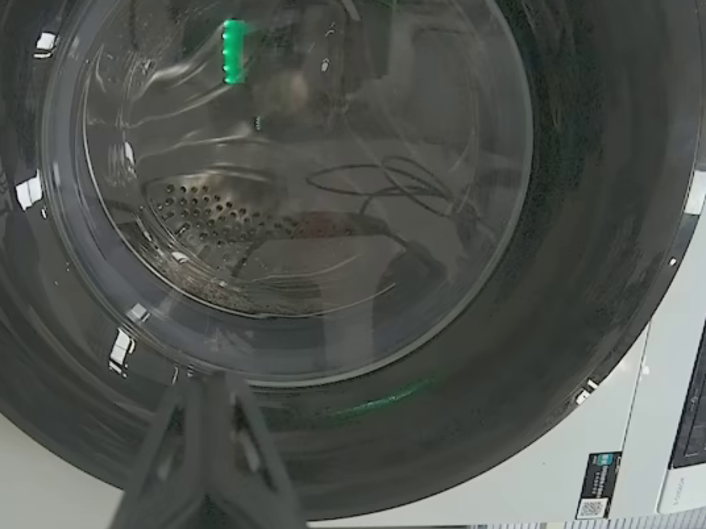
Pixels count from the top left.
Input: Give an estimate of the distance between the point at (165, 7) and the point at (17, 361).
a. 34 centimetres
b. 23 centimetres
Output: b
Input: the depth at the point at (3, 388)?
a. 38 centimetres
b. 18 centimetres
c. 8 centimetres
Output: a
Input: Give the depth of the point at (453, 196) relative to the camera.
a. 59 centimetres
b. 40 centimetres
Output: b
